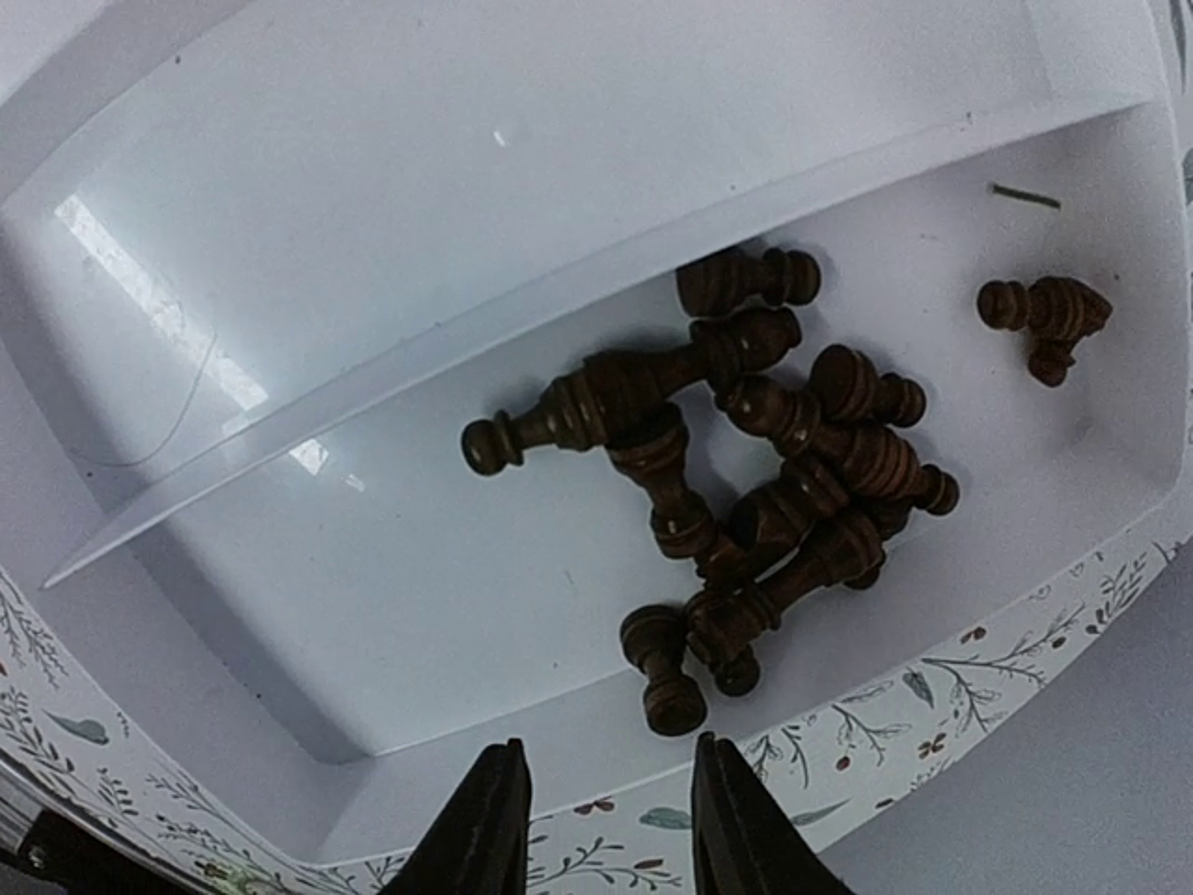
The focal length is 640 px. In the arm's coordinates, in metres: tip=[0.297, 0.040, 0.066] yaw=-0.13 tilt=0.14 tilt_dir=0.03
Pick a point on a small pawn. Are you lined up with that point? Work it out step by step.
Small pawn: at (653, 629)
Going straight down, the gripper lands at: (570, 569)
Offset right in the picture ≈ 0.018 m
Offset up in the picture ≈ -0.016 m
Picture right, in the arm's axes = (cos(yaw), sin(yaw)) = (cos(-0.13), sin(-0.13)) = (0.992, -0.130)
Picture up, in the arm's axes = (-sin(yaw), cos(yaw)) = (0.130, 0.992)
Move = offset right × picture right + offset up × picture up = 0.018 × (0.992, -0.130) + (-0.016) × (0.130, 0.992) = (0.016, -0.018) m
Target = tip + move = (0.297, 0.040) + (0.016, -0.018) = (0.313, 0.022) m
Length of the move = √(0.016² + (-0.018)²) = 0.024 m
Lined up (within 0.02 m)? 0.024 ≥ 0.02, so no
